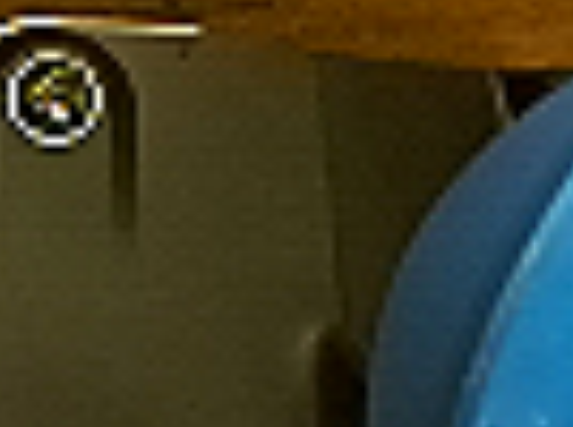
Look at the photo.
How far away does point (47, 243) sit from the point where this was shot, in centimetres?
46.0 centimetres
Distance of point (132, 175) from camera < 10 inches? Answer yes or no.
no
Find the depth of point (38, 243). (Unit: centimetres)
46.0 centimetres
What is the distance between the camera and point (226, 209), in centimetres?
50.4 centimetres
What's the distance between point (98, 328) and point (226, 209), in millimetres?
112 millimetres
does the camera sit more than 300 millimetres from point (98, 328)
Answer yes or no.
yes
